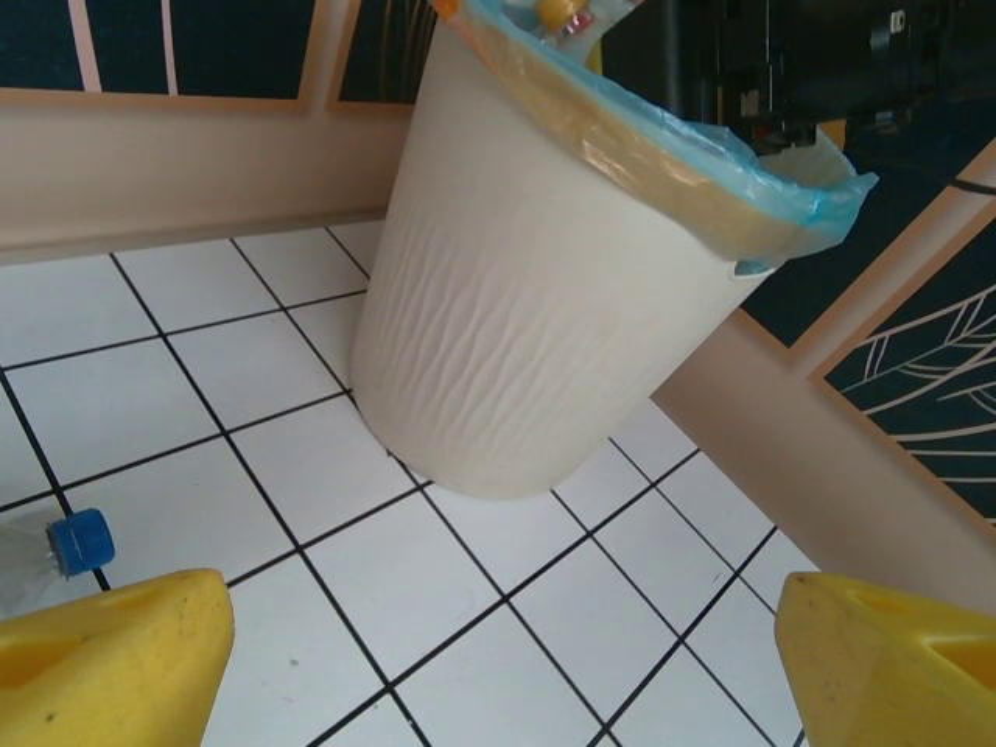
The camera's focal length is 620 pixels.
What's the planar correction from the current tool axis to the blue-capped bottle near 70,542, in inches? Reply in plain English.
Aligning the claw with the blue-capped bottle near 70,542 in the gripper frame takes 8.4 in to the left and 5.3 in down.
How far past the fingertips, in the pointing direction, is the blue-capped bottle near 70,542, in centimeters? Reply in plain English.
The approach-axis offset between the TCP and the blue-capped bottle near 70,542 is 16.4 cm.
